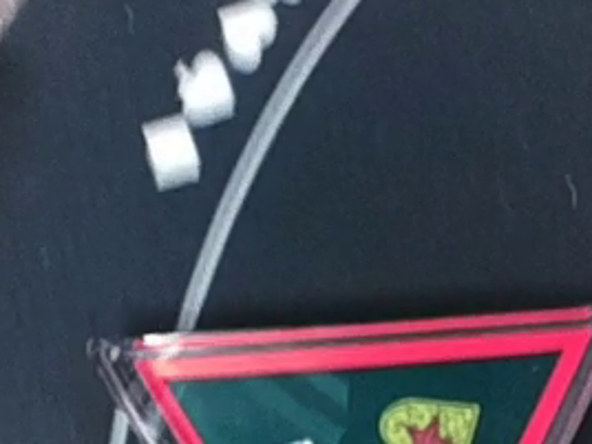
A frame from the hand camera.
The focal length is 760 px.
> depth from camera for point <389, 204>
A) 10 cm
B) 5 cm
A) 10 cm
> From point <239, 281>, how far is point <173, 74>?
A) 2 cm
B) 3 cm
B) 3 cm
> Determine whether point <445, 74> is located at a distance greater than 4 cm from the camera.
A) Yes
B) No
A) Yes
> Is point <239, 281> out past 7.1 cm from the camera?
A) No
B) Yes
B) Yes
